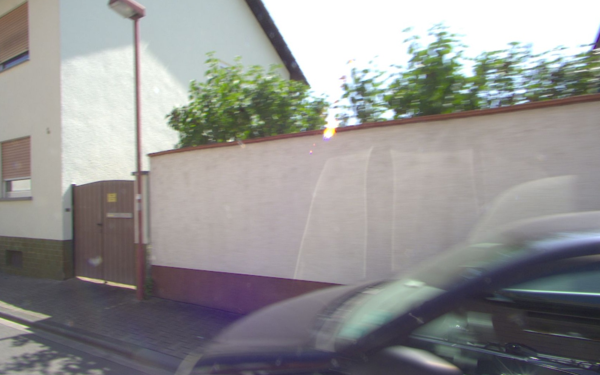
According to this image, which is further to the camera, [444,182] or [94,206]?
[94,206]

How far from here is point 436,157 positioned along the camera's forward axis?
12.6 ft

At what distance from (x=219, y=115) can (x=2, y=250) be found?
21.9 feet

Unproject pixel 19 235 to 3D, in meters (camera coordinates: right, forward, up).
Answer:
(-6.11, 7.75, -1.01)

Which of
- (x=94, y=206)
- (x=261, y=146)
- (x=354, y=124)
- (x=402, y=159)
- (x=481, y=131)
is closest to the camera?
(x=481, y=131)

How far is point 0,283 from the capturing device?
682cm

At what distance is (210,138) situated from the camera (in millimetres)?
5784

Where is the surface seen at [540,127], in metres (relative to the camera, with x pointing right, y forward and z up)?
(2.13, 3.44, 0.51)

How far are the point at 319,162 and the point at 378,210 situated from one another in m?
0.89

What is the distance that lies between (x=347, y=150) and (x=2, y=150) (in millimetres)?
8634

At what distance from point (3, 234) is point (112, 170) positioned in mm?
3085

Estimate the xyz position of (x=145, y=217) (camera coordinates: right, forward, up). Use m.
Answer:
(-2.46, 5.77, -0.45)

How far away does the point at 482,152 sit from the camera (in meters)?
3.62

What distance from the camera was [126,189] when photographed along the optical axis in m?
6.29

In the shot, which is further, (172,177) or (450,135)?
(172,177)

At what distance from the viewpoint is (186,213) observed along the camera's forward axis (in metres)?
5.38

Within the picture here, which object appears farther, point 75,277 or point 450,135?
point 75,277

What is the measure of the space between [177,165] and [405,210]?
3360mm

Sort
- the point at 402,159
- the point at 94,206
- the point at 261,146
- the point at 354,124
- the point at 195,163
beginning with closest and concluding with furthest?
the point at 402,159 < the point at 354,124 < the point at 261,146 < the point at 195,163 < the point at 94,206

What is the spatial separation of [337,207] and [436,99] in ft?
4.93

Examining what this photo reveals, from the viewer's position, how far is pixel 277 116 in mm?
5602

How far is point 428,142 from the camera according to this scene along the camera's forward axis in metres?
3.88

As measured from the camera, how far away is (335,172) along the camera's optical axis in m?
4.32
